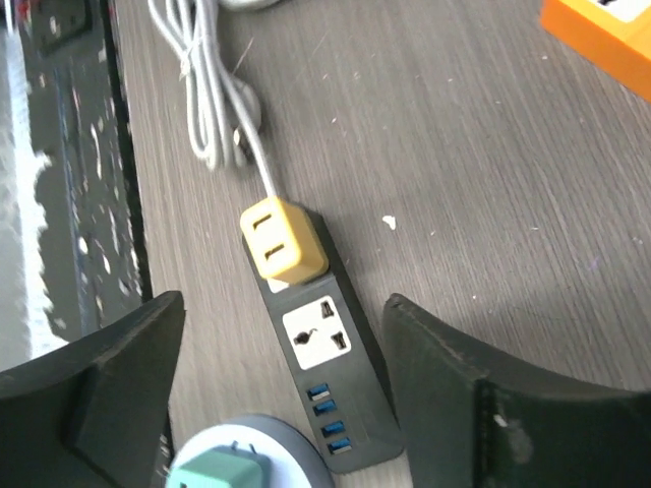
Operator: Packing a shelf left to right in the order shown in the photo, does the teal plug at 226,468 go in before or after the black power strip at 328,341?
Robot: before
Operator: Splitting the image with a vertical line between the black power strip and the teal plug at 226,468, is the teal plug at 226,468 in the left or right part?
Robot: left
